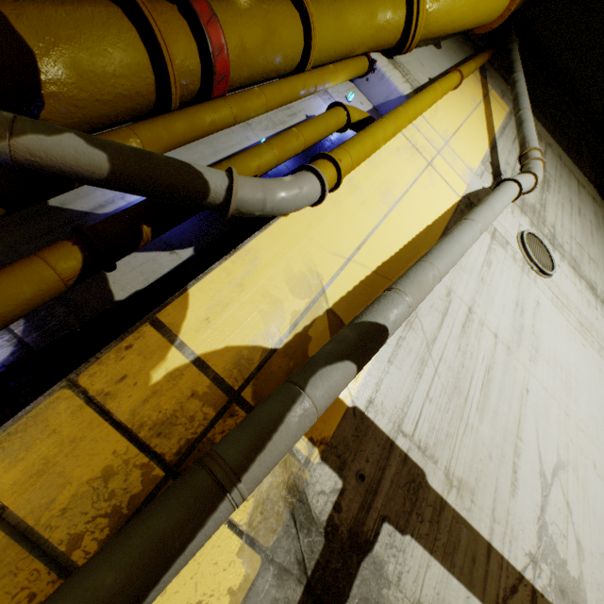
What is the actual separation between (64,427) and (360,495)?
1.68m

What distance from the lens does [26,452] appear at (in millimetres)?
1278

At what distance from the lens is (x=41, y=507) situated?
1.24 m

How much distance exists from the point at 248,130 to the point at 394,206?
1814 millimetres

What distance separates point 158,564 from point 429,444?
1.98 meters

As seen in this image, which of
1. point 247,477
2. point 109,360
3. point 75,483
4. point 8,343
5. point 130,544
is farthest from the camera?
point 8,343

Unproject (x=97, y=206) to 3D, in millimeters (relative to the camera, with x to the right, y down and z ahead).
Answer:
(-1526, -716, 2256)

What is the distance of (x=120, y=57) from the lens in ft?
6.89

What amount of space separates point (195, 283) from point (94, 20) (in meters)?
1.88

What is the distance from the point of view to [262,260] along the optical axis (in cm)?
223

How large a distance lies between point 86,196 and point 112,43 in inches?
41.1

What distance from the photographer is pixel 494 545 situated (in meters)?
2.26

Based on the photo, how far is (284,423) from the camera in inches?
52.8

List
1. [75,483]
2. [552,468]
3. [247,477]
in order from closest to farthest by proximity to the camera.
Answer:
1. [247,477]
2. [75,483]
3. [552,468]

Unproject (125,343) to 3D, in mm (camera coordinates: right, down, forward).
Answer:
(-935, 223, 1604)

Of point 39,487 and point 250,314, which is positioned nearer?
point 39,487

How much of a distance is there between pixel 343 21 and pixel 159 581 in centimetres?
553

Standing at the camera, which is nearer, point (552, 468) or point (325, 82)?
point (552, 468)

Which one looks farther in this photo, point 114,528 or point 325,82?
point 325,82

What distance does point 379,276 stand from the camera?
2779 mm

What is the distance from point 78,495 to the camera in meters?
1.30

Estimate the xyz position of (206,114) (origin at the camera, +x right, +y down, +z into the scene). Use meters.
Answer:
(-0.81, -1.59, 2.57)

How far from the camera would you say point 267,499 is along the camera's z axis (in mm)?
1646
